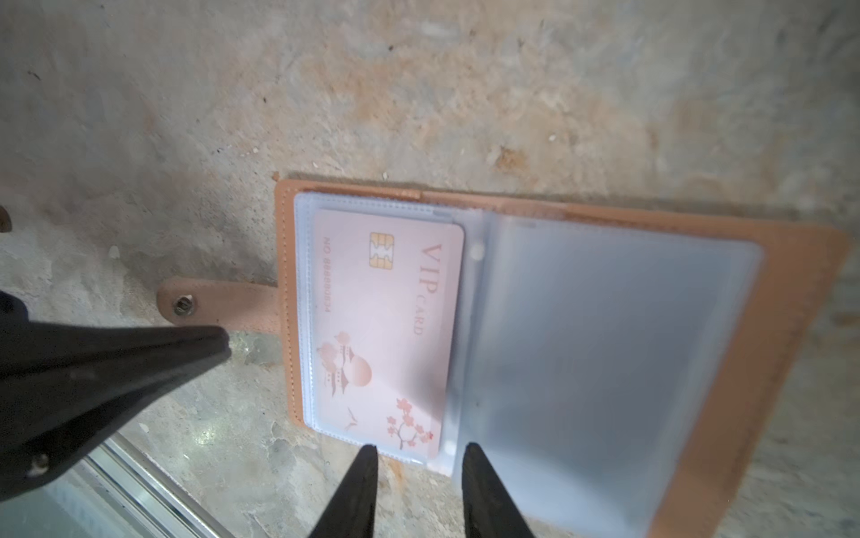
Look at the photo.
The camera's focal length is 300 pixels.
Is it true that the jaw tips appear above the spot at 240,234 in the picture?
No.
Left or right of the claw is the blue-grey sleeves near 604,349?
Hmm, right.
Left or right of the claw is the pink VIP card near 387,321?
Hmm, left.
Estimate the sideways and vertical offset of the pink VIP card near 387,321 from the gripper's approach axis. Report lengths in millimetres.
It's 13 millimetres to the left and 24 millimetres up.
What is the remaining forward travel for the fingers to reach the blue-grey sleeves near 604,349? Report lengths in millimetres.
Roughly 15 millimetres.
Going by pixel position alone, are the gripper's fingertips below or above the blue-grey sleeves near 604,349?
The gripper's fingertips appear below the blue-grey sleeves near 604,349 in the image.
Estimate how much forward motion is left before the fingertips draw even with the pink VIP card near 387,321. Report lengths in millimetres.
That'd be 36 millimetres.
